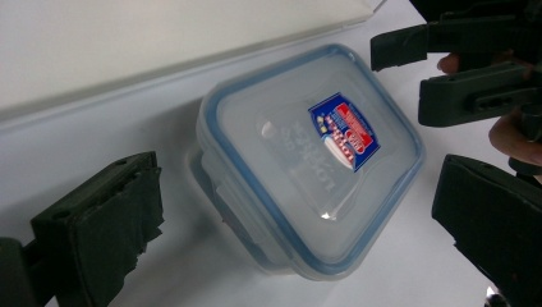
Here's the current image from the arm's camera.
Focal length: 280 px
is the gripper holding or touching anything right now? it doesn't look like it's holding anything, the fingers are open on either side of the container.
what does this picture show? a see-through, blue-rimmed plastic container on a white surface, with black gripper fingers around it.
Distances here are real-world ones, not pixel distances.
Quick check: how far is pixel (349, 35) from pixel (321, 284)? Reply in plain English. Taking depth into account, pixel (349, 35) and pixel (321, 284) are 24.9 cm apart.
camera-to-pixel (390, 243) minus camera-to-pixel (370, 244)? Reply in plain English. The distance from the camera to pixel (390, 243) minus the distance to pixel (370, 244) comes out to 7.6 cm.
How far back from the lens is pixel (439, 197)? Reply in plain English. Looking through the camera, pixel (439, 197) is about 8.9 cm away.
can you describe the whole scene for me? a clear plastic food container with a blue seal around its lid sits on a pale surface, with a red and blue label on top. black gripper fingers come in from the left and right sides, and part of a person's hand shows at the right edge. a whitish panel or ledge runs along the upper left.
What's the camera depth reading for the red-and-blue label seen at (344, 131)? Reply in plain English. From where the picture was taken, the red-and-blue label seen at (344, 131) is about 13.5 cm away.
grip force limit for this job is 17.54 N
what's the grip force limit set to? 17.54 N
